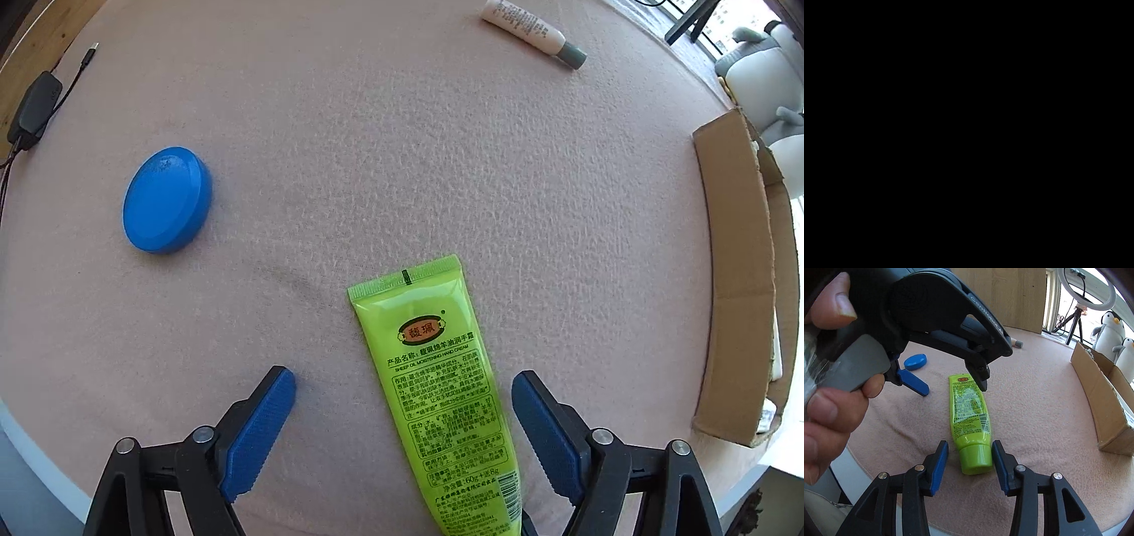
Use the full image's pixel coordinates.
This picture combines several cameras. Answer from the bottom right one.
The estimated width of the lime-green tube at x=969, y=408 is 1.6in.
